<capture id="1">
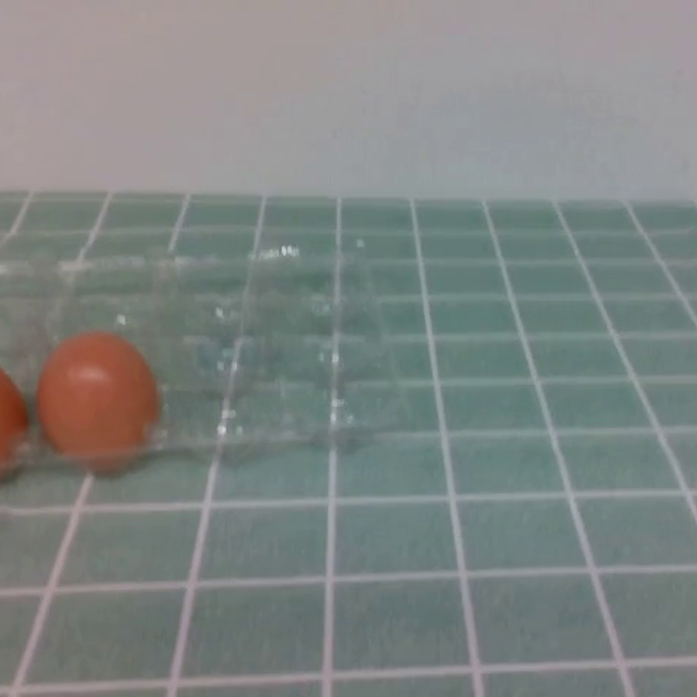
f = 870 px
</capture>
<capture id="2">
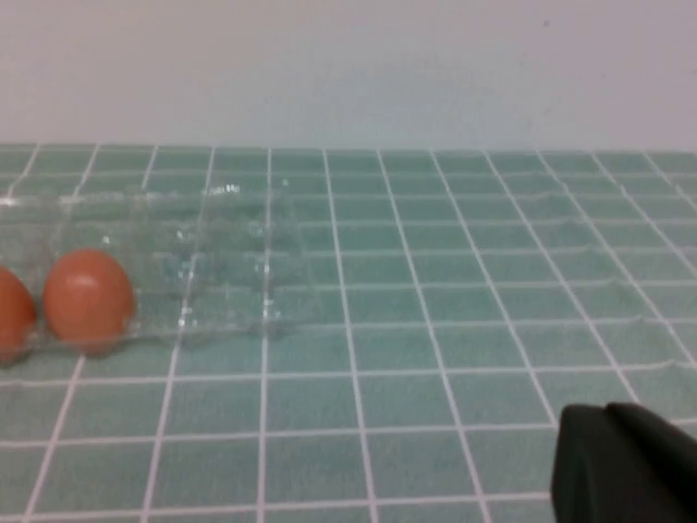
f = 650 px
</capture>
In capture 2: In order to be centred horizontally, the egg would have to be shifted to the right.
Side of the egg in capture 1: left.
